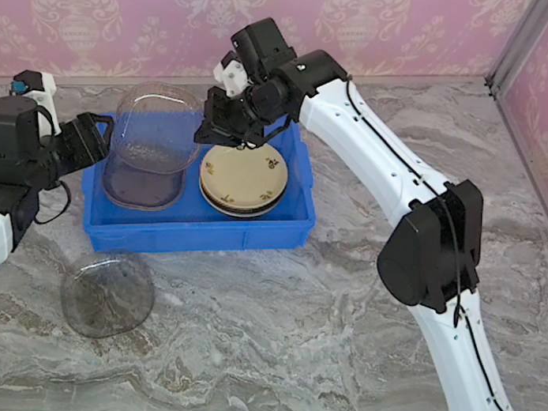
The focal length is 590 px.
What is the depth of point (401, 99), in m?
1.209
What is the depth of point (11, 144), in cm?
65.7
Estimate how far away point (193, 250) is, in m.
0.989
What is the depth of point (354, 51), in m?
1.212
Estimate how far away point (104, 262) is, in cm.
97.1
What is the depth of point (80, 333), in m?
0.890
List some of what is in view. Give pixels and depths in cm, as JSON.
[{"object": "orange round plate", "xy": [215, 205], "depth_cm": 100.2}]
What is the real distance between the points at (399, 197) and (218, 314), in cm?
41.5
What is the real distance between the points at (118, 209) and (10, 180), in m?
0.348
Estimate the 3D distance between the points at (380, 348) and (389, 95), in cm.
54.3
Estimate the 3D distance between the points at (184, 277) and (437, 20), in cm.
70.6
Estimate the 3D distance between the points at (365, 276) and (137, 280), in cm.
37.2
